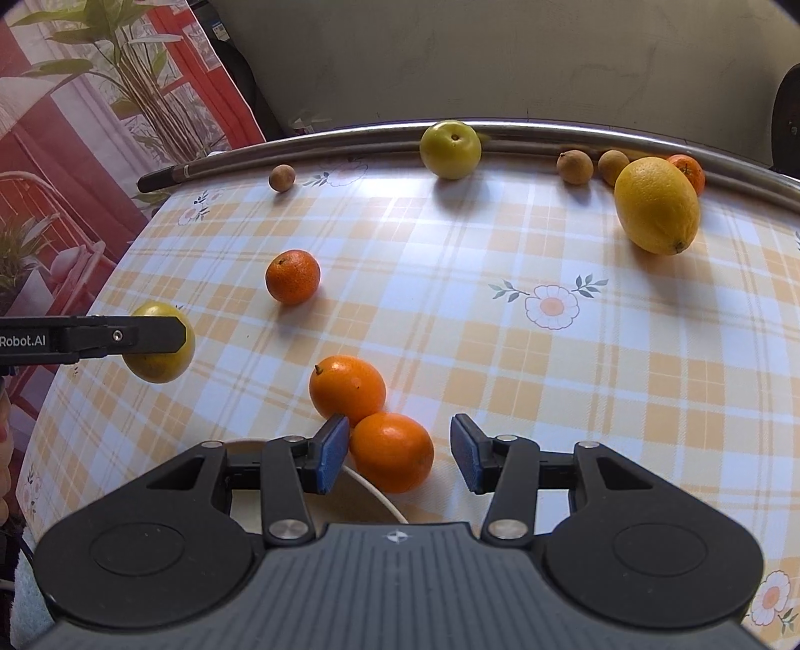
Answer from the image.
Prompt: Would a 8 cm slot accommodate the small mandarin widthwise?
A. No
B. Yes
Response: B

Prompt: How far away does the small mandarin sit from the point where this was shot?
A. 34.3 cm
B. 22.9 cm
Response: B

Prompt: How far away does the green apple sit from the point where this was shot?
A. 24.7 cm
B. 5.2 cm
C. 14.7 cm
D. 8.7 cm
Response: A

Prompt: please estimate depth for the small tangerine
A. 39.9 cm
B. 18.4 cm
Response: B

Prompt: How far into the scene is the orange, counting from the camera?
A. 25.3 cm
B. 12.8 cm
Response: B

